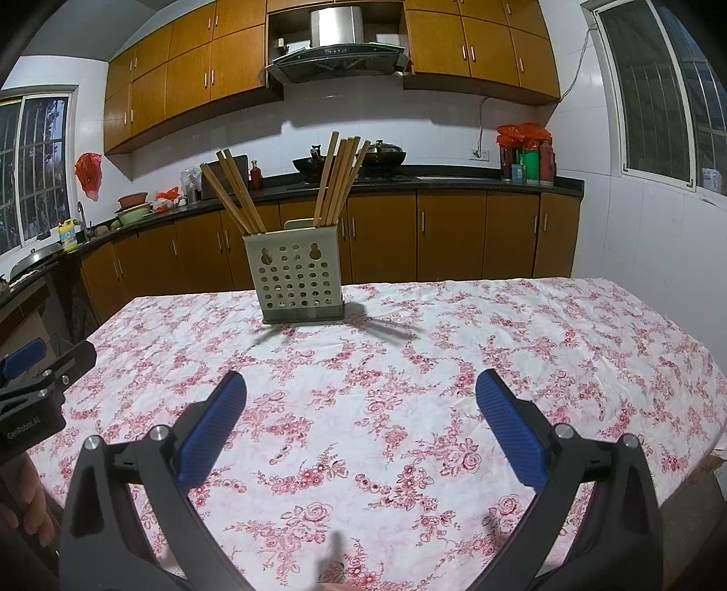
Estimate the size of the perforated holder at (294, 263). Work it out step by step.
Actual size ≈ 15.9 cm
Opposite edges: (289, 221), (297, 322)
Size in pixels = √((297 - 289)² + (322 - 221)²) = 101 px
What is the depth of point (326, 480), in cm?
19.1
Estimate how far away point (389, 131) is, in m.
1.787
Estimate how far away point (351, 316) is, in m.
0.440
